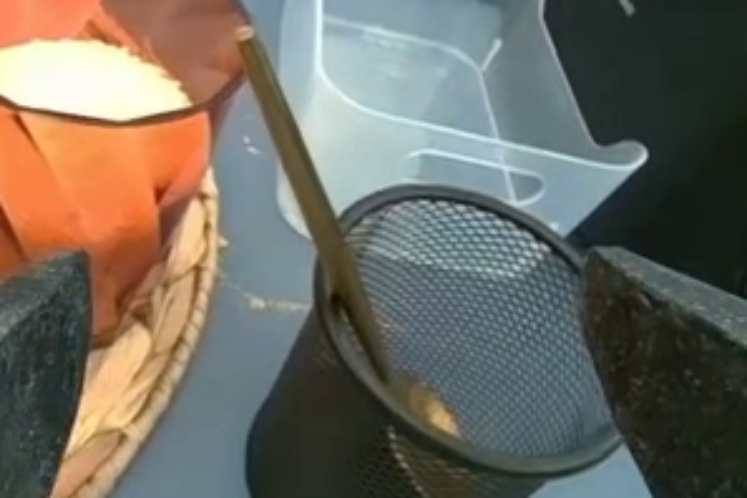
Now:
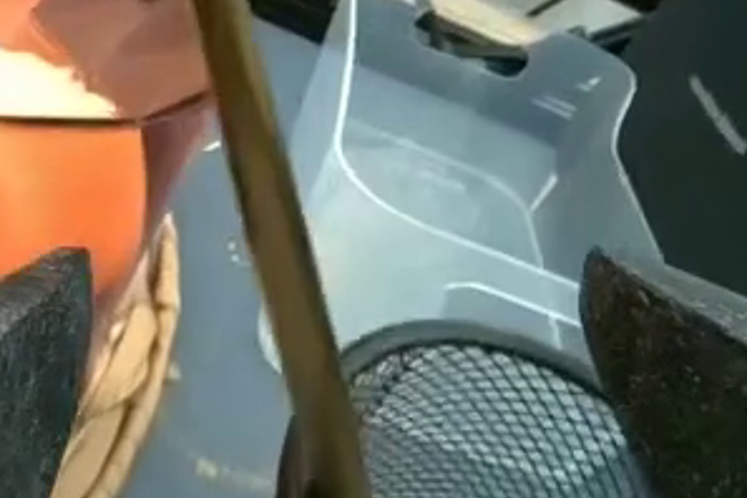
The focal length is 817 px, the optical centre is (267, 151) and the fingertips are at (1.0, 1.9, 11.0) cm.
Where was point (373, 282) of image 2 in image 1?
[358, 159]
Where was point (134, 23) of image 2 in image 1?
[172, 3]
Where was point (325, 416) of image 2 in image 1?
[336, 257]
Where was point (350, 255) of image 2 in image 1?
[335, 139]
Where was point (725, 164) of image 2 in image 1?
[621, 25]
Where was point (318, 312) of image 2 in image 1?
[321, 196]
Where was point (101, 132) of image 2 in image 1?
[181, 117]
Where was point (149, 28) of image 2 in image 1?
[183, 4]
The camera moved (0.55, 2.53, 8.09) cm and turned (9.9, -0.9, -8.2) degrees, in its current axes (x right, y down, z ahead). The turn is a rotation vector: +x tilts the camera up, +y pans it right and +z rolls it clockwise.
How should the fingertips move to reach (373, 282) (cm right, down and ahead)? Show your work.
Match in image 1: (358, 159)
Lens distortion: small
Without the rotation = (358, 159) rotated by (-9.9, 0.9, 8.2) degrees = (360, 316)
Parallax in y = 316 - 282 = 34 px
Pixels from centre = 316 - 151 = 165 px
Depth = (focal length * move down - pixels from centre * move ahead) / parallax = (817 * 2.53 - 165 * 8.09) / 34 = (2067.01 - 1334.85) / 34 = 732.16 / 34 = 21.5 cm
Right of the camera = (x - centre x) * depth / focal length = (373 - 267) * 21.5 / 817 = 2.8 cm
Down from the camera = (y - centre y) * depth / focal length = (282 - 151) * 21.5 / 817 = 3.4 cm
Offset = (right, down, depth) - fingertips = (2.8, 3.4, 21.5) - (1.0, 1.9, 11.0) = (1.8, 1.5, 10.5) cm
Between the fingers? no
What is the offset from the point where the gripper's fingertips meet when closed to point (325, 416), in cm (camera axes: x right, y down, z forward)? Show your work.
Match in image 1: (336, 257)
Lens distortion: small
Without the rotation = (336, 257) rotated by (-9.9, 0.9, 8.2) degrees = (325, 415)
Parallax in y = 415 - 416 = -1 px, too small to triangulate
Depth: about 10.0 cm
Right of the camera = (x - centre x) * depth / focal length = (325 - 267) * 10.0 / 817 = 0.7 cm
Down from the camera = (y - centre y) * depth / focal length = (416 - 151) * 10.0 / 817 = 3.2 cm
Offset = (right, down, depth) - fingertips = (0.7, 3.2, 10.0) - (1.0, 1.9, 11.0) = (-0.3, 1.3, -1.0) cm
Between the fingers? yes
